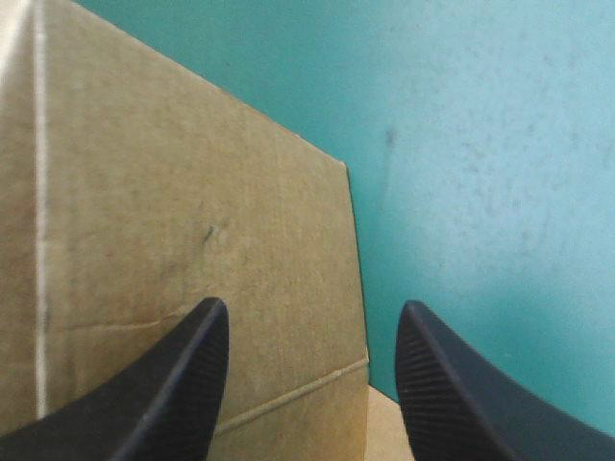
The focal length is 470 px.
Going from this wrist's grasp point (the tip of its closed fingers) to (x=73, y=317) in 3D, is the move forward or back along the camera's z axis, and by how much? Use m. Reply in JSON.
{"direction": "back", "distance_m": 0.025}

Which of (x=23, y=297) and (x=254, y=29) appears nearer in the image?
(x=23, y=297)

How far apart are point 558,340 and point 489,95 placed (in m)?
0.121

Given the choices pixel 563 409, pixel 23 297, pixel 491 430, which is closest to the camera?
pixel 491 430

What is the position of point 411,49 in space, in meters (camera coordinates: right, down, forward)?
(0.058, -0.087, 0.261)

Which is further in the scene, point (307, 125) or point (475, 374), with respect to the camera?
point (307, 125)

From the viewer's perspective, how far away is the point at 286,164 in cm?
19.4

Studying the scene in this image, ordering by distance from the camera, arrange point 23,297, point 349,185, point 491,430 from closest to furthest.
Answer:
point 491,430 < point 23,297 < point 349,185

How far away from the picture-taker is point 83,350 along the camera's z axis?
98mm

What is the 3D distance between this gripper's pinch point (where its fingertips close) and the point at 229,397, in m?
0.036

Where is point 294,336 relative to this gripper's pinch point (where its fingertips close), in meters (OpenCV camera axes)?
(-0.006, 0.016, 0.056)

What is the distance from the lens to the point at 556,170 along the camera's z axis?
0.734 feet

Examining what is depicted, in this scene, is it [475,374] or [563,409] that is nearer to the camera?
[475,374]

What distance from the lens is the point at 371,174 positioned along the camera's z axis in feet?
0.864

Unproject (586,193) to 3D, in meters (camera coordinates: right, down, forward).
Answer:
(0.127, -0.007, 0.218)

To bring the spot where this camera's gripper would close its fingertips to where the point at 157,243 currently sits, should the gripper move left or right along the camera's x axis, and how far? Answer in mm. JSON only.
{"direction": "left", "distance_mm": 39}

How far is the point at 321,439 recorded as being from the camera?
0.188 meters

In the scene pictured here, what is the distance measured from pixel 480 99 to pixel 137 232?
0.627 ft

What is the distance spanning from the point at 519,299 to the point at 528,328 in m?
0.014

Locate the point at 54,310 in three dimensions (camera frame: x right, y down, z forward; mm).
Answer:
(-49, 20, 94)

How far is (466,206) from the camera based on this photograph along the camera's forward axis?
239 millimetres

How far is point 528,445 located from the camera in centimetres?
6.3

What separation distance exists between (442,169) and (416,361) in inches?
6.34

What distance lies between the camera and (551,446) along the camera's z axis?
63mm

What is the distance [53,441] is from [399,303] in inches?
7.96

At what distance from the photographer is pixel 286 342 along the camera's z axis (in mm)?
172

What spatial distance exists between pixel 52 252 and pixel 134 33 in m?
0.293
